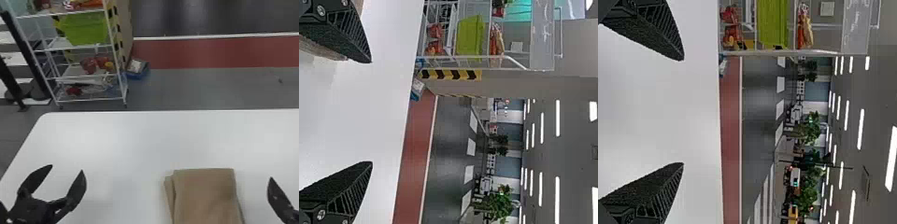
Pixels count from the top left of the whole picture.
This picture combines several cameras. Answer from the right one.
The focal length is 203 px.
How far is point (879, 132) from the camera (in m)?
4.626
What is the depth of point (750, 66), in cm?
361.9
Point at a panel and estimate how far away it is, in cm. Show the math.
Pixel: (856, 28)
Opposite edges: (843, 25), (869, 27)
Size in the image = sqrt((869 - 843)**2 + (27 - 25)**2) = 26 px
Actual size ~ 19.6 cm
Depth = focal length * actual size / size in the image = 203 * 19.6 / 26 = 153.0 cm
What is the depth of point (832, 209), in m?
7.451
